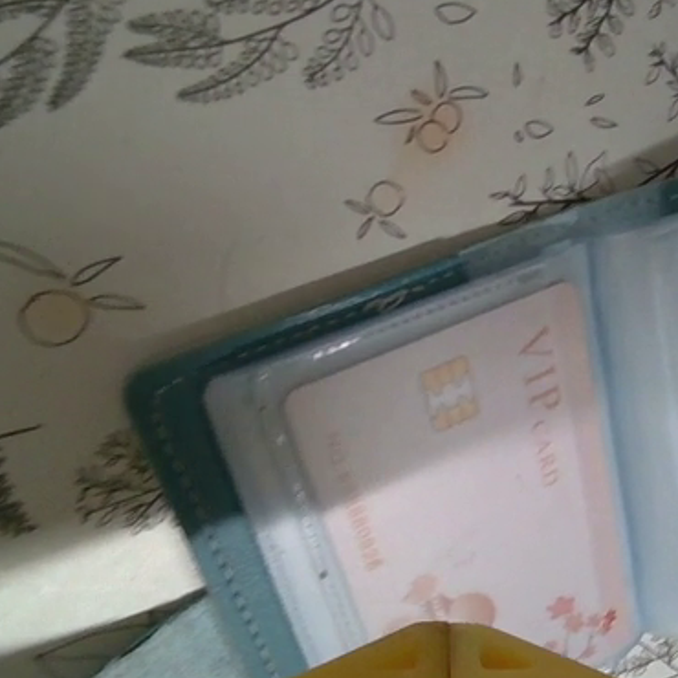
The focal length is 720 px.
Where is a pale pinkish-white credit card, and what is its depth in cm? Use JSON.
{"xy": [455, 449], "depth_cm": 12.4}
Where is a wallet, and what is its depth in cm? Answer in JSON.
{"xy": [651, 411], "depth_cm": 13.6}
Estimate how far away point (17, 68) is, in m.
0.089
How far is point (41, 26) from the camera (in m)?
0.089
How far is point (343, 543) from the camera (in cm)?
12.1
